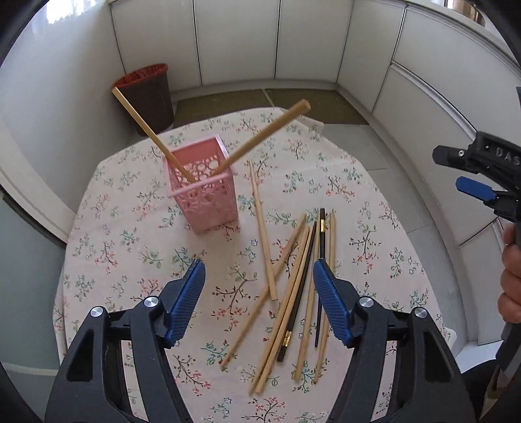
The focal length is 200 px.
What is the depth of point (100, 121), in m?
0.532
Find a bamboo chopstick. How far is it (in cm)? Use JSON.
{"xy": [259, 213], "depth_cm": 28.8}
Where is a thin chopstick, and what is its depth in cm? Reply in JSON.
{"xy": [283, 350], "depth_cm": 19.5}
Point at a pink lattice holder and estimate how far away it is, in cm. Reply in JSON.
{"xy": [207, 201], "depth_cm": 22.5}
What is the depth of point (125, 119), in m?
0.746
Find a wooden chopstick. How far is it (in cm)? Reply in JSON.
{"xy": [171, 157], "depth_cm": 21.3}
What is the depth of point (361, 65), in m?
0.729
